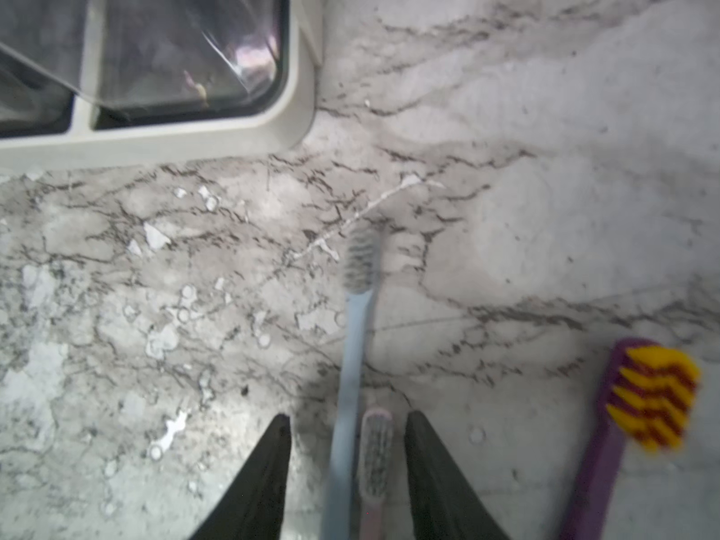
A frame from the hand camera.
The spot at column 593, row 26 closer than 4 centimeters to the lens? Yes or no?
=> No
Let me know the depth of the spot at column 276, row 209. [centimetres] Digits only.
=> 10.7
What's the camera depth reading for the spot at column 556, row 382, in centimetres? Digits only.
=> 9.4
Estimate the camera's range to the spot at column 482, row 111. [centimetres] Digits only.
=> 10.2
